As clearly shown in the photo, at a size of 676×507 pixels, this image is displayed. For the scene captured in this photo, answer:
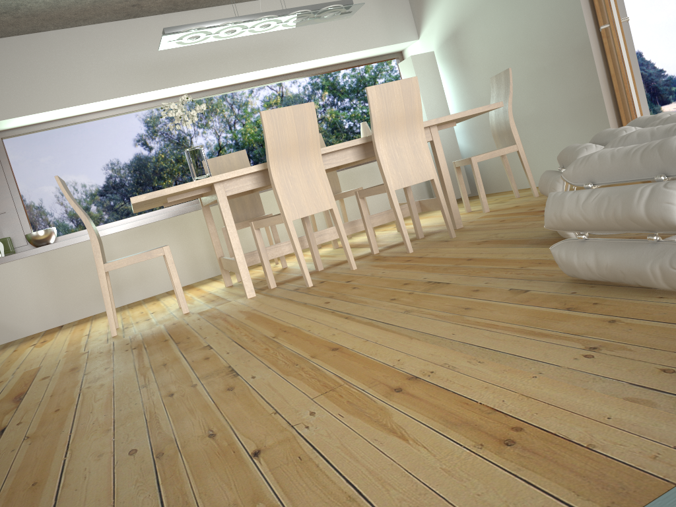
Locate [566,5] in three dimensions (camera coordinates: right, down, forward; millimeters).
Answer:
(1755, -1767, 4489)

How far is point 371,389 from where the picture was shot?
4.81 ft

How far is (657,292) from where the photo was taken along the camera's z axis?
1586mm

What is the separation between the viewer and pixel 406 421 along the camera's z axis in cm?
123

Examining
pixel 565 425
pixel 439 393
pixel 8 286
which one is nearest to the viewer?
pixel 565 425

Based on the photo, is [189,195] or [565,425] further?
[189,195]

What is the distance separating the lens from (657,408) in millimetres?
1004

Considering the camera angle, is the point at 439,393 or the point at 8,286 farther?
the point at 8,286

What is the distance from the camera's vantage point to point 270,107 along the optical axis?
6.17 m

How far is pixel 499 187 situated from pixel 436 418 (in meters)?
4.93

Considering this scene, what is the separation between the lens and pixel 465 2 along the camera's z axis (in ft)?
18.1

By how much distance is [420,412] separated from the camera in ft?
4.12

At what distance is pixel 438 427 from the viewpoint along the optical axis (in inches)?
45.7

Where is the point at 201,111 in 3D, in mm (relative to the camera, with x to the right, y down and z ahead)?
(-921, -838, 3933)

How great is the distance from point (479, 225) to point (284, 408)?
2656mm

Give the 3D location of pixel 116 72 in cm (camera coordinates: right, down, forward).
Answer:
(-197, -146, 521)

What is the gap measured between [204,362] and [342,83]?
481 centimetres

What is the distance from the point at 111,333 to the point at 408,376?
2.59m

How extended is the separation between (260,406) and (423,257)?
182 centimetres

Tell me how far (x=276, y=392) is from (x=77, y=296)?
3987mm

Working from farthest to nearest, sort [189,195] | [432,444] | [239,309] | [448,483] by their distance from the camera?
[189,195]
[239,309]
[432,444]
[448,483]

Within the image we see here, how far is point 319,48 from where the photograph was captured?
5.93 meters

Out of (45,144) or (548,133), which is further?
(45,144)
